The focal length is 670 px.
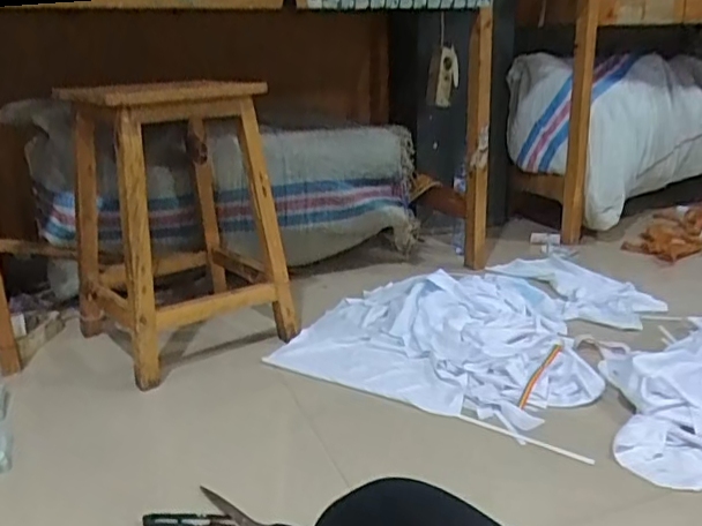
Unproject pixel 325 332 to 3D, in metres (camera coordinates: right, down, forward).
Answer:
(-0.053, 0.142, 1.360)

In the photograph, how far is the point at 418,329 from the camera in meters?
1.324

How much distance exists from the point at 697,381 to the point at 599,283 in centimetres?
50.8

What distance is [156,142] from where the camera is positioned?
1370mm

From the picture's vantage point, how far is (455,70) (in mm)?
1977

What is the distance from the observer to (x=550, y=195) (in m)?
1.900

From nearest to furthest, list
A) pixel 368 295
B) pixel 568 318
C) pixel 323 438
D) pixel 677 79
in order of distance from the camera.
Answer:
pixel 323 438, pixel 568 318, pixel 368 295, pixel 677 79

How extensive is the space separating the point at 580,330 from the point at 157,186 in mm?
926

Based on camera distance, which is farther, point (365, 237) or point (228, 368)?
point (365, 237)

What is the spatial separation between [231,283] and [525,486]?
0.859 metres

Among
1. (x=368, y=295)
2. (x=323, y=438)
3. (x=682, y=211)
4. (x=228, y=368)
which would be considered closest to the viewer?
(x=323, y=438)

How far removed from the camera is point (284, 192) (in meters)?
1.515

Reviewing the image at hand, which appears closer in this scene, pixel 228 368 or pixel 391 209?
pixel 228 368

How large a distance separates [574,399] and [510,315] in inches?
11.40

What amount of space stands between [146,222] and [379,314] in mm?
515

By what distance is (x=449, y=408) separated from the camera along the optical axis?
3.590ft

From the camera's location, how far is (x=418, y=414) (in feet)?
3.539

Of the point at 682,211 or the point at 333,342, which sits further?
the point at 682,211

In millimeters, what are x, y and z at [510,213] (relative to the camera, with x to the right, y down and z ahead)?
(475, -146, 1981)

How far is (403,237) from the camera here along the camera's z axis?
1.755m

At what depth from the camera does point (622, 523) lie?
33.04 inches

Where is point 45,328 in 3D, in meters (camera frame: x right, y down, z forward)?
(-0.605, 0.129, 1.323)

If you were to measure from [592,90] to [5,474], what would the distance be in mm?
1488
